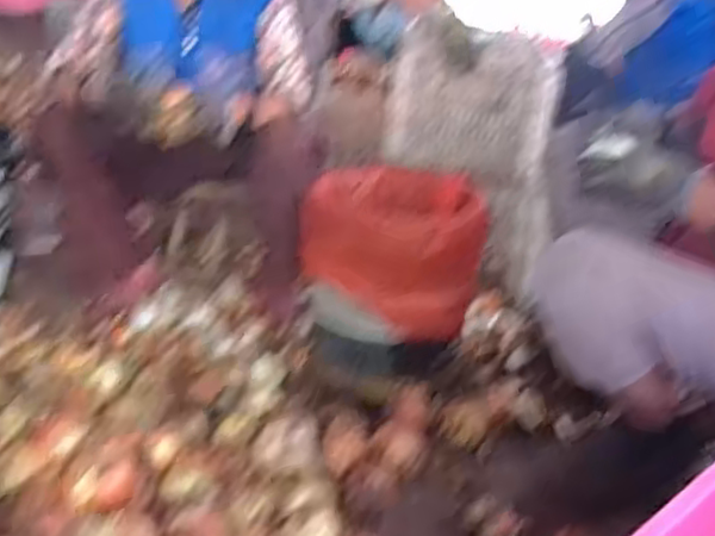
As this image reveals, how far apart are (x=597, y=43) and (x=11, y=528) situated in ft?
7.47

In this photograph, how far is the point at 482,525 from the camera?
112.9 cm

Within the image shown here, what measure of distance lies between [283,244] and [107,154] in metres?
0.37

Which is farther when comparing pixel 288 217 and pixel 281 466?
pixel 288 217

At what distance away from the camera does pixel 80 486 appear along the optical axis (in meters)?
1.04

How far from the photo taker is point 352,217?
1427mm

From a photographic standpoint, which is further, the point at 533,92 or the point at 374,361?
the point at 533,92

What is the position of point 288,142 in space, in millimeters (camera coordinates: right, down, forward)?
(-133, -245, 1640)

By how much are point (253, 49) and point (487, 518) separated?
1.07 metres

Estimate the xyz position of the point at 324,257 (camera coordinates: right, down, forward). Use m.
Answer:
(-0.056, -0.018, 1.451)

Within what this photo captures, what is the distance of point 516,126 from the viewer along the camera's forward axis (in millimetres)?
1815

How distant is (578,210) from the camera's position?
1327 mm

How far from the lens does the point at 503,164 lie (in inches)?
73.31

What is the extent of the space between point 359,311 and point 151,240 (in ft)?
2.48

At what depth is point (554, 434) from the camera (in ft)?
4.75

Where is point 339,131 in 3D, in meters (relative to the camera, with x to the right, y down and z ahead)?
(-0.055, -0.409, 2.509)

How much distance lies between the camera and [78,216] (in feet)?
5.44

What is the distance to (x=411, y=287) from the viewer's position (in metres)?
1.43

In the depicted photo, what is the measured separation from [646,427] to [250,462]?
1.922 ft

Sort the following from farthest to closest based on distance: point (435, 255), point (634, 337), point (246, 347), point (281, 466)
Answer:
point (246, 347) → point (435, 255) → point (281, 466) → point (634, 337)

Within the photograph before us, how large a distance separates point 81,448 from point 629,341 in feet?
2.51

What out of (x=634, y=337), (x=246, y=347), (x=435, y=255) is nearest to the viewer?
(x=634, y=337)
